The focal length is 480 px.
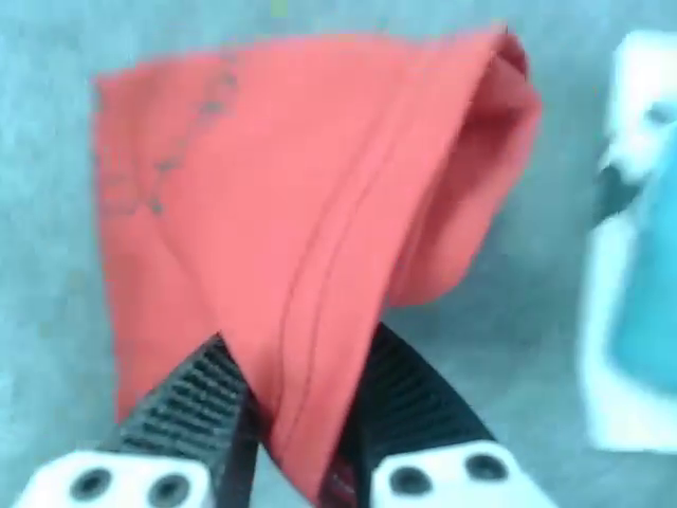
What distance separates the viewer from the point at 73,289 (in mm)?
224

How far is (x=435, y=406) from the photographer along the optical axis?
92 mm

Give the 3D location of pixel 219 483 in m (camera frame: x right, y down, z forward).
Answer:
(-0.018, 0.037, 0.076)

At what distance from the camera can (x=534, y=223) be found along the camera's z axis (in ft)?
0.647

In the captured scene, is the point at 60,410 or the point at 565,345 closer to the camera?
the point at 565,345

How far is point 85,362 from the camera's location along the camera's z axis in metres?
0.223

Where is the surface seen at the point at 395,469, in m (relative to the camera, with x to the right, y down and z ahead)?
(0.010, 0.035, 0.076)

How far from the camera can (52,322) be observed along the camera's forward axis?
22.5 centimetres

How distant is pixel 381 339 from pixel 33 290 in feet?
0.622

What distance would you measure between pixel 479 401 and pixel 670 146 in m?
0.120

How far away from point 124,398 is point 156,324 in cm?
4.2

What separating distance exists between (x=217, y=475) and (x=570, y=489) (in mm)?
178

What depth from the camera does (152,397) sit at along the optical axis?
9.3 centimetres

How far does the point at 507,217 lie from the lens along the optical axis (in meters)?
0.199

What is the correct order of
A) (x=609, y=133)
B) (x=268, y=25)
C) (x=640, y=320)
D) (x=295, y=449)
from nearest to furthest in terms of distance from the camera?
1. (x=295, y=449)
2. (x=640, y=320)
3. (x=609, y=133)
4. (x=268, y=25)

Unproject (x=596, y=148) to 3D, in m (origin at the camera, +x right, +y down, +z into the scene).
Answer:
(0.106, -0.040, 0.194)

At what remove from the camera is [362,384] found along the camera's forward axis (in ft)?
0.325

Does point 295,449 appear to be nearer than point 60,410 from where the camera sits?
Yes

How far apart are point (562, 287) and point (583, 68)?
8.9cm

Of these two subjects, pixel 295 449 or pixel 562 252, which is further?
pixel 562 252

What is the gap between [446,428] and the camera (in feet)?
0.284

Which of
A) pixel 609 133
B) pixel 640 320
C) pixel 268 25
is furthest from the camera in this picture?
pixel 268 25
